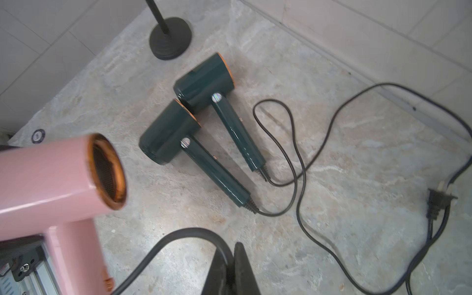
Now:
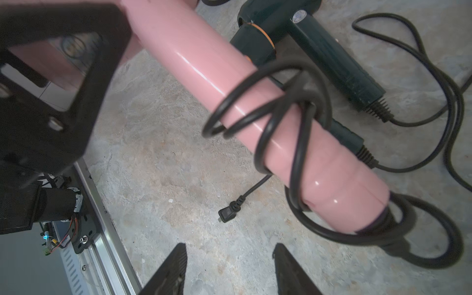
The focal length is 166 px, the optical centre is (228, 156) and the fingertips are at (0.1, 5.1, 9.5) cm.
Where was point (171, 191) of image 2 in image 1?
[114, 222]
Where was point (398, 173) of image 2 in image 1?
[272, 217]
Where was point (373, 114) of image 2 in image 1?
[260, 174]
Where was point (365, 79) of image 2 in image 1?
[255, 151]
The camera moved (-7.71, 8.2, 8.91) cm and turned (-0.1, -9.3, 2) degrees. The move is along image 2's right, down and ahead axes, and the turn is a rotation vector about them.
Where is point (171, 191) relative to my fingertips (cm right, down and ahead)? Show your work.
Same point in image 1: (114, 222)
Lens distortion: small, but non-square pixels can throw off triangulation
Depth ~ 31.2 cm
Right of the camera ~ -10.8 cm
Down from the camera ~ 6.1 cm
Offset = (right, down, depth) - fingertips = (-10.8, 6.1, 31.2) - (0.1, 5.1, 9.5) = (-10.9, 1.0, 21.7) cm
Would closing now pinch that exact spot? no
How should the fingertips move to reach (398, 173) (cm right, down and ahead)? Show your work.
Same point in image 1: (272, 217)
Lens distortion: small
With the camera's turn undone = (272, 217) rotated by (0.1, 9.3, -2) degrees = (305, 218)
Parallax in x = 305 - 398 = -93 px
Pixels from centre = 305 - 228 = 77 px
Depth = (focal length * move right - pixels from centre * move ahead) / parallax = (166 * (-7.71) - 77 * 8.91) / (-93) = (-1279.86 - 686.07) / (-93) = -1965.93 / (-93) = 21.1 cm
Right of the camera = (x - centre x) * depth / focal length = (398 - 228) * 21.1 / 166 = 21.6 cm
Down from the camera = (y - centre y) * depth / focal length = (173 - 156) * 21.1 / 166 = 2.2 cm
Offset = (right, down, depth) - fingertips = (21.6, 2.2, 21.1) - (0.1, 5.1, 9.5) = (21.5, -2.9, 11.6) cm
Would closing now pinch that exact spot? no
